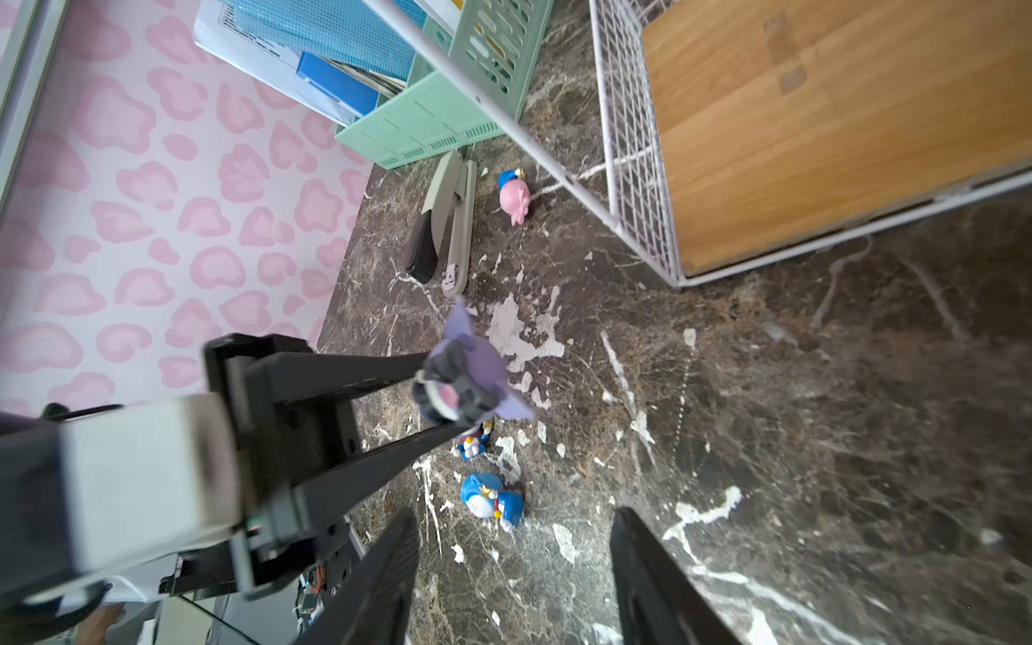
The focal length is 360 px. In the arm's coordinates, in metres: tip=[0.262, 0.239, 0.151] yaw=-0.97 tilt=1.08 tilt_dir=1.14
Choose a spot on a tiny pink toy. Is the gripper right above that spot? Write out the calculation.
Tiny pink toy: at (514, 198)
Going straight down, the gripper lands at: (697, 509)
Offset right in the image ≈ -0.101 m
Offset up in the image ≈ 0.227 m
Image right, in the arm's axes = (cos(yaw), sin(yaw)) = (cos(-0.97), sin(-0.97)) = (0.565, -0.825)
Image up, in the arm's axes = (-sin(yaw), cos(yaw)) = (0.825, 0.565)
Move = offset right · image right + offset up · image up = -0.101 · (0.565, -0.825) + 0.227 · (0.825, 0.565) = (0.130, 0.212) m
Goal = tip + move = (0.262, 0.239) + (0.130, 0.212) = (0.392, 0.451) m
Distance to move = √(0.130² + 0.212²) = 0.249 m
Lined up (within 0.02 m)? 0.249 ≥ 0.02, so no
